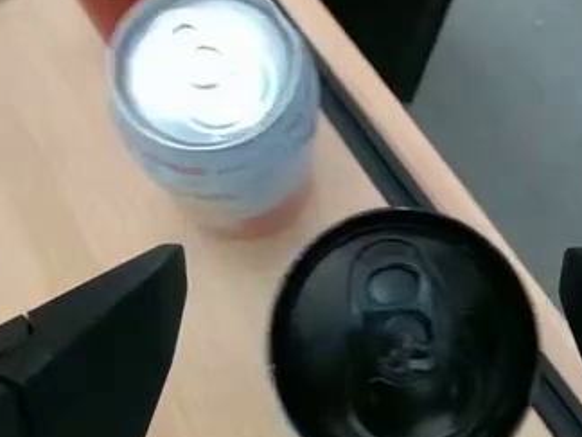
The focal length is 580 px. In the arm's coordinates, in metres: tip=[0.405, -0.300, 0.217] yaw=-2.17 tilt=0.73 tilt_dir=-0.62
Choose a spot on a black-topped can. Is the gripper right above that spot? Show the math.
Black-topped can: pixel (405, 346)
Spot straight below the gripper: (373, 284)
Gap right in the image ~ 0.006 m
Gap up in the image ~ -0.012 m
Image right, in the arm's axes = (cos(yaw), sin(yaw)) = (cos(-2.17), sin(-2.17)) = (-0.564, -0.826)
Image up, in the arm's axes = (-sin(yaw), cos(yaw)) = (0.826, -0.564)
Move = gap right * image right + gap up * image up = 0.006 * (-0.564, -0.826) + (-0.012) * (0.826, -0.564) = (-0.013, 0.002) m
Target = tip + move = (0.405, -0.300) + (-0.013, 0.002) = (0.392, -0.298) m
Length of the move = sqrt((-0.013)**2 + 0.002**2) = 0.013 m
Lined up (within 0.02 m)? 0.013 < 0.02, so yes
